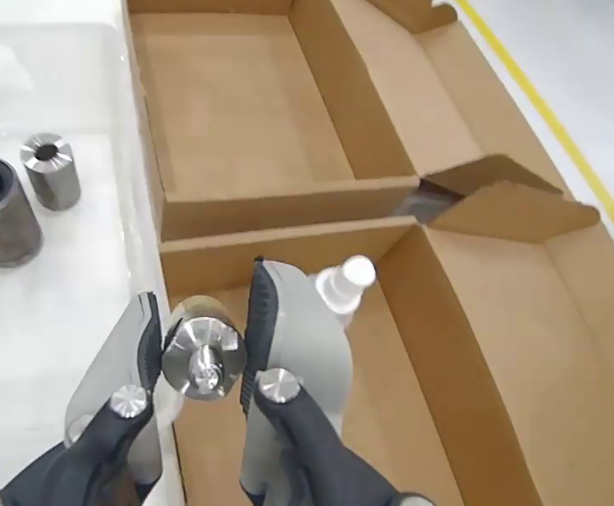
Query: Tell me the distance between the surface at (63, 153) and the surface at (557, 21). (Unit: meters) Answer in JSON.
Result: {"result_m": 2.848}
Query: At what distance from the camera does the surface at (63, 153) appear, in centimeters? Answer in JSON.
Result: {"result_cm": 28.1}
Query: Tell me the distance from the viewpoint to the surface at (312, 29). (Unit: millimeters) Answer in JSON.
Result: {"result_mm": 483}
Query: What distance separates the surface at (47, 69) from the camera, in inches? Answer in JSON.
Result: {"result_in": 11.7}
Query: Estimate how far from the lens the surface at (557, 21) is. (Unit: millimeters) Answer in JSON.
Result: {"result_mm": 2428}
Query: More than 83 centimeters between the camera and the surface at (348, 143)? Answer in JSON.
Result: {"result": false}
